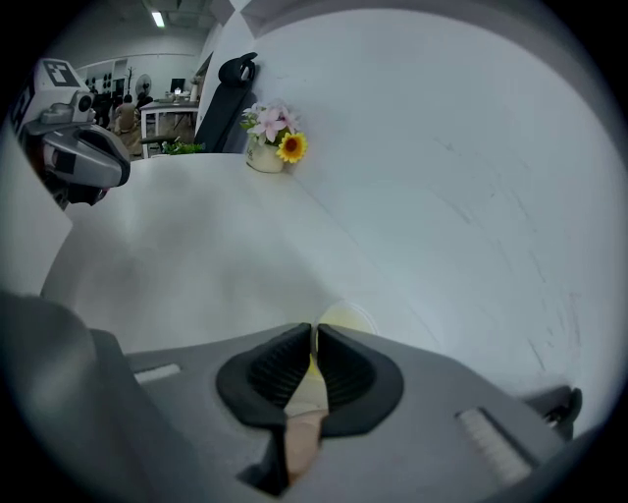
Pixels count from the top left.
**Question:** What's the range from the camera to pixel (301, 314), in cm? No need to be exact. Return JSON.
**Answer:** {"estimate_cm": 19}

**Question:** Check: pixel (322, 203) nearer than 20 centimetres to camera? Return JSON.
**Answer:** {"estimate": false}

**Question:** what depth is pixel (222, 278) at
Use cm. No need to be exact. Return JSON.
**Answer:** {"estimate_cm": 17}

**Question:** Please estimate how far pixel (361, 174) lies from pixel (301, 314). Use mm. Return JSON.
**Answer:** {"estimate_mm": 292}

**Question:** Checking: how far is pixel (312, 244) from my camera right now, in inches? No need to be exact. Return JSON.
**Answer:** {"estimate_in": 11}

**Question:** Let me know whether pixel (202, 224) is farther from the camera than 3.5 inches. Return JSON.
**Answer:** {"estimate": true}

